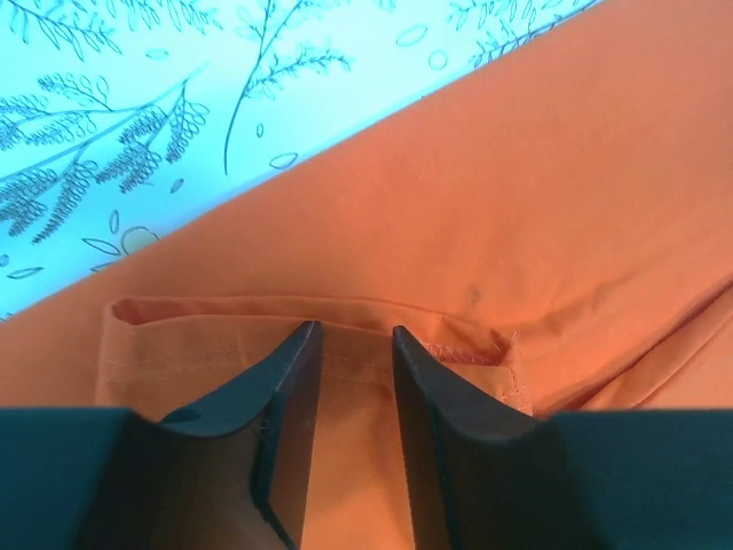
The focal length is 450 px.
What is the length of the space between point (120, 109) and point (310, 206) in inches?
2.36

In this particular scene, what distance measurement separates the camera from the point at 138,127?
5.02 inches

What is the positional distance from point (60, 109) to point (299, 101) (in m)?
0.066

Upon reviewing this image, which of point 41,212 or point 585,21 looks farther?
point 585,21

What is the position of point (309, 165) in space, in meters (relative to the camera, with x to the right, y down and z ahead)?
(-0.015, -0.035, 0.140)

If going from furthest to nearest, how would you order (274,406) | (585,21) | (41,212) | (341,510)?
(341,510) → (585,21) → (41,212) → (274,406)

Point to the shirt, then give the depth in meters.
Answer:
[515,173], 0.157 meters

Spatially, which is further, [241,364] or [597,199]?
[597,199]

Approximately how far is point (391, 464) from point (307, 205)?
104 mm

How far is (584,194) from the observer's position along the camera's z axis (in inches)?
6.52

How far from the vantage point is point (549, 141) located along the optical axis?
158 mm

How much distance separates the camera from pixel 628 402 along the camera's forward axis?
0.190m

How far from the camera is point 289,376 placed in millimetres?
97

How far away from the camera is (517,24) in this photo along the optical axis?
0.479 feet

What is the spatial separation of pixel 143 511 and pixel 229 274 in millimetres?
104

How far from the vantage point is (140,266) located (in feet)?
0.444

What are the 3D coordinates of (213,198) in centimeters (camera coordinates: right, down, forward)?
(-4.4, -2.5, 13.8)

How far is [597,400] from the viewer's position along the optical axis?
0.190 m
